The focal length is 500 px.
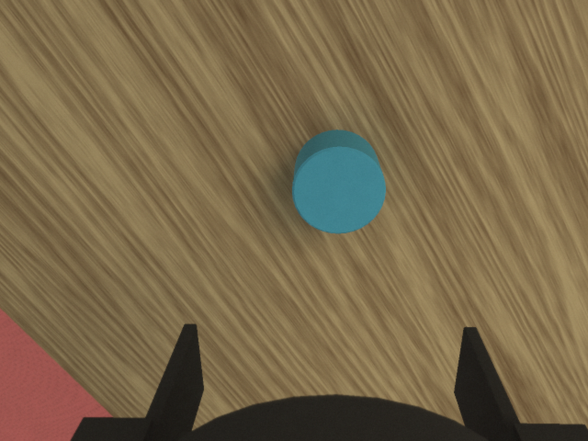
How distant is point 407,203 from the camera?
26.8 centimetres

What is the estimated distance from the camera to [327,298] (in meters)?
0.30

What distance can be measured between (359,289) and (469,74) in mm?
132

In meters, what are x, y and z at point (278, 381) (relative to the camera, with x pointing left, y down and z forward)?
(0.010, 0.105, 0.325)

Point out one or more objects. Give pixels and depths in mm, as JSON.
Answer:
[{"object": "cylinder", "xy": [338, 182], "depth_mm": 232}]

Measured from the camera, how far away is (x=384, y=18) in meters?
0.23

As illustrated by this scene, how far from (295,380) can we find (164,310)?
0.312 ft

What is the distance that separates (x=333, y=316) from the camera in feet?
0.99

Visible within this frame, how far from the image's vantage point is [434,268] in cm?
28.5

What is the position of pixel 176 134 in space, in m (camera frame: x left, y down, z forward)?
(0.060, -0.044, 0.258)

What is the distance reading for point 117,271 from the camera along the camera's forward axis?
29.5cm

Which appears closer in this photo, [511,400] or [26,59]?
[26,59]

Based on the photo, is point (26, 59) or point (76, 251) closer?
point (26, 59)

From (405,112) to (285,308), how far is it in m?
0.13

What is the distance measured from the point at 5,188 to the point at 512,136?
0.27 meters

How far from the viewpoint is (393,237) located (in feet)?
0.91

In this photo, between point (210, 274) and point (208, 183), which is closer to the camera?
point (208, 183)

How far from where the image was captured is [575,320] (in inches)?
11.64
